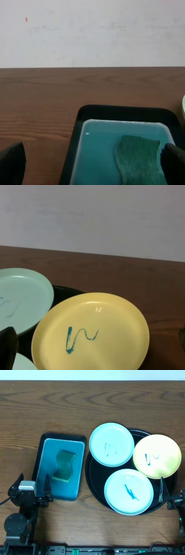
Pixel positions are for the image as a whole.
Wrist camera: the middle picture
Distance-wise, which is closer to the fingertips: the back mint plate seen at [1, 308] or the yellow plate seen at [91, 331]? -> The yellow plate — that one's closer.
